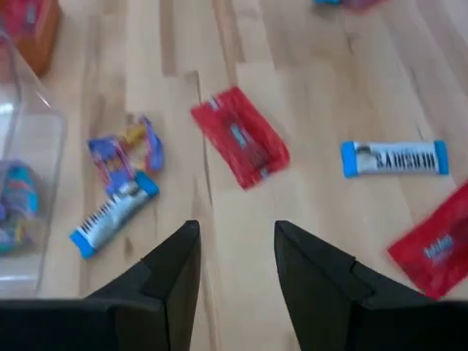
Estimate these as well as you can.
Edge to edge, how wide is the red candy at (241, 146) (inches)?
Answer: 2.3 in
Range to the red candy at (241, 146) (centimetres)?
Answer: 31.9 cm
